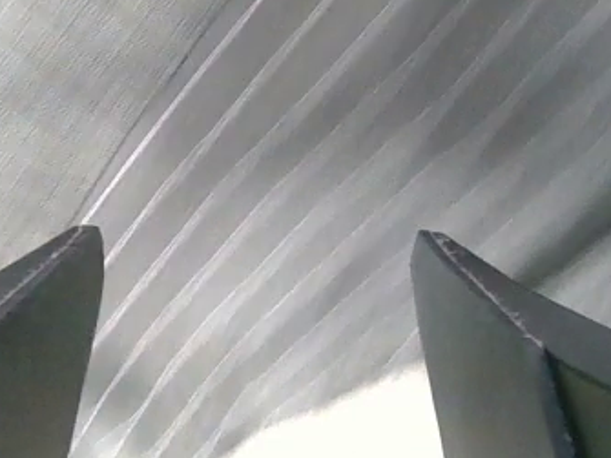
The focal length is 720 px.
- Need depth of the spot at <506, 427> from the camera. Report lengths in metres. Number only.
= 0.098
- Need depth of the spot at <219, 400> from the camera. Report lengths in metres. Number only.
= 0.227
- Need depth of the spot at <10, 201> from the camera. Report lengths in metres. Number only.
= 0.191
